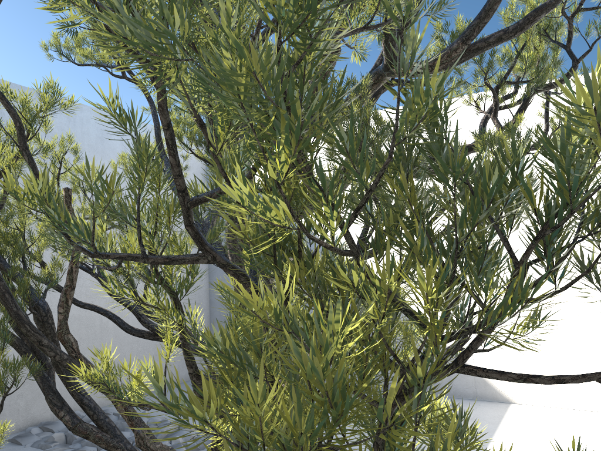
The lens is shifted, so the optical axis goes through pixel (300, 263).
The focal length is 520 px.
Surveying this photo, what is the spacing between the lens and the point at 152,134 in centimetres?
541

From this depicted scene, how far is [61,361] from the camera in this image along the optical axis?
113 cm

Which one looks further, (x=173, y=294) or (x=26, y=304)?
(x=26, y=304)

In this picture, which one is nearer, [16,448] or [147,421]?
[16,448]

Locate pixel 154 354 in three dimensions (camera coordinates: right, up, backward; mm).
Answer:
(-1505, -947, -5358)

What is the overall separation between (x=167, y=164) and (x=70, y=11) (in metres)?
1.78

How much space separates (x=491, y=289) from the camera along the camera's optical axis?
12.5 inches

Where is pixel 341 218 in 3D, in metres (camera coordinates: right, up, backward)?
(0.02, 0.03, -0.31)

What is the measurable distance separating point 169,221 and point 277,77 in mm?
310

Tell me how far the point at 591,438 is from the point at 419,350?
4.02m

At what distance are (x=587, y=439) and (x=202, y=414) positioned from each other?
406cm

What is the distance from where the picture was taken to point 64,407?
1.40 meters

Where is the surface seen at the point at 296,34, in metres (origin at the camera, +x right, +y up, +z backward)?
(0.00, 0.12, -0.28)

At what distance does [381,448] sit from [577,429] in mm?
4123

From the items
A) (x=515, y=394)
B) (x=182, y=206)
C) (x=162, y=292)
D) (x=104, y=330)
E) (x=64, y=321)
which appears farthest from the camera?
(x=104, y=330)

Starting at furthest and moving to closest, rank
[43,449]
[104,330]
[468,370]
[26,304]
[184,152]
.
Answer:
[184,152] → [104,330] → [43,449] → [26,304] → [468,370]

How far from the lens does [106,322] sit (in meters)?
4.84

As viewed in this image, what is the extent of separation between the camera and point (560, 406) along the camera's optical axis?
434cm

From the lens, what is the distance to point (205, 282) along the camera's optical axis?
20.0 feet

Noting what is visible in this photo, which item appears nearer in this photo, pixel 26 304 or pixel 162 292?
pixel 162 292

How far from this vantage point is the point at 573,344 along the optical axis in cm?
430

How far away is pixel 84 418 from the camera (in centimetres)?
426

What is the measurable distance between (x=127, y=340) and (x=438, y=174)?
5.14 metres
